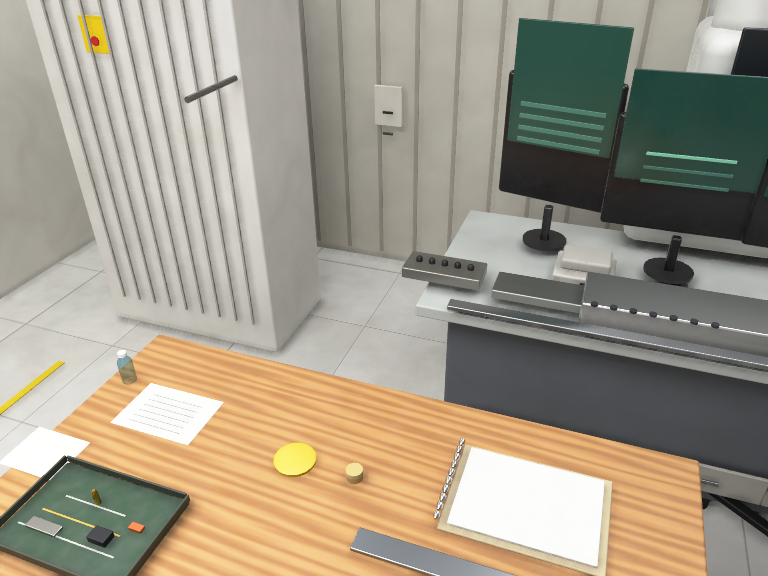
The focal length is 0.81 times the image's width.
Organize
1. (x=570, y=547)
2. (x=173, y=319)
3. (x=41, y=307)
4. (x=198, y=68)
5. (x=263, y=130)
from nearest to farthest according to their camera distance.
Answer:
(x=570, y=547), (x=198, y=68), (x=263, y=130), (x=173, y=319), (x=41, y=307)

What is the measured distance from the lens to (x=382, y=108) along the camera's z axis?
11.429 feet

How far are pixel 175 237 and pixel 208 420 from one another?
1.523 meters

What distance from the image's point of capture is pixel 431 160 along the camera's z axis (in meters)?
3.617

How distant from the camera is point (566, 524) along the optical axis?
145.7 cm

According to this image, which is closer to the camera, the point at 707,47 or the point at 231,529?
the point at 231,529

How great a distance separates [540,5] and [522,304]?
1.623 meters

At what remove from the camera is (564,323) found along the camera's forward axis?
2.087 metres

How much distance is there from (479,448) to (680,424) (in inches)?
38.82

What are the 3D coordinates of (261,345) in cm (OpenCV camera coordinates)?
(-63.6, 29.8, 325.2)

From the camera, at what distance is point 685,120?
2.083m

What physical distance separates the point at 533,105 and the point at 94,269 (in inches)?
117.17

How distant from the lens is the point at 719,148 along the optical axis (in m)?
2.091

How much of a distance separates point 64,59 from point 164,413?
72.03 inches

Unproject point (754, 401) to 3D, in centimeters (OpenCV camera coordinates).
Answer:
(123.7, 37.9, 209.2)

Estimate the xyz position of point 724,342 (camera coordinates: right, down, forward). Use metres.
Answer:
(1.064, 0.170, 1.958)

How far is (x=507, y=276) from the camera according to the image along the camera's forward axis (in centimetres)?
231.3

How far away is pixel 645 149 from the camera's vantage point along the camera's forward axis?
85.57 inches

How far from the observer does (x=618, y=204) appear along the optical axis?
2.310 meters

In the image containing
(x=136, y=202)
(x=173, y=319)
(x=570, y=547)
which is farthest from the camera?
(x=173, y=319)

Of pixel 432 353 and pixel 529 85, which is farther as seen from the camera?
pixel 432 353

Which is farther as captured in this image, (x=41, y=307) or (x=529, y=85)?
(x=41, y=307)

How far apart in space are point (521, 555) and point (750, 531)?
55.72 inches
